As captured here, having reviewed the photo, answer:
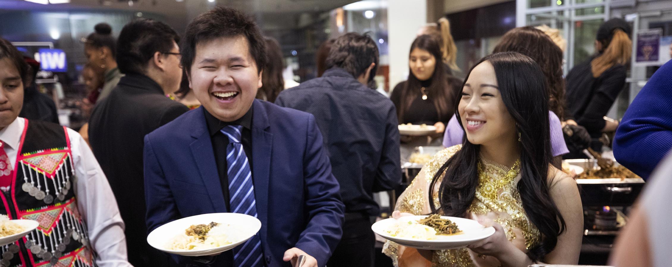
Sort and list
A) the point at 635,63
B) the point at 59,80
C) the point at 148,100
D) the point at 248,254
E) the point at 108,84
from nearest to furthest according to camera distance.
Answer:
the point at 248,254, the point at 148,100, the point at 108,84, the point at 635,63, the point at 59,80

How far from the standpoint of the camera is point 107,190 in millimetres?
1745

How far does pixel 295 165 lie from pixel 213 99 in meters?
0.36

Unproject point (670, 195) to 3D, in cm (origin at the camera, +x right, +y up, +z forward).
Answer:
(30, -6, 41)

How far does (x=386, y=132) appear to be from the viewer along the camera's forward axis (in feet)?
8.72

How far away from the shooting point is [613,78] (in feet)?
12.4

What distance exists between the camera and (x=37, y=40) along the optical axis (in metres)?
6.52

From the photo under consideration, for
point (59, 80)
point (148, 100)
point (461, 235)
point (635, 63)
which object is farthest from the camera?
point (59, 80)

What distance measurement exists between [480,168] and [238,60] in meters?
0.93

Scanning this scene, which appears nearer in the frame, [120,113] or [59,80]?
[120,113]

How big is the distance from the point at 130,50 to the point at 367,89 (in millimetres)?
1320

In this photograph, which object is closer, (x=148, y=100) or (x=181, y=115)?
(x=181, y=115)

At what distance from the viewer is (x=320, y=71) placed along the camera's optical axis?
3811 millimetres

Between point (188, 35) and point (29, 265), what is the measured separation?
3.20ft

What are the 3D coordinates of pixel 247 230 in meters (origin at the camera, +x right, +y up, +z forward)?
(-0.26, -0.29, 1.34)

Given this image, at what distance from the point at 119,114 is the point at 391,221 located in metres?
1.57

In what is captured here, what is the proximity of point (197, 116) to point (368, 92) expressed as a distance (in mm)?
1235

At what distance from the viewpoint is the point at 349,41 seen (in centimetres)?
277

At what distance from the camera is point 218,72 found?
4.96 feet

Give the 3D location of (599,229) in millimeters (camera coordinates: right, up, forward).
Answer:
(1445, -528, 2479)

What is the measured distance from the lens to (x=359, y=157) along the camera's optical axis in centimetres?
256

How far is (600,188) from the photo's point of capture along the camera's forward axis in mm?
2354

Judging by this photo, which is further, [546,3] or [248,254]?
[546,3]
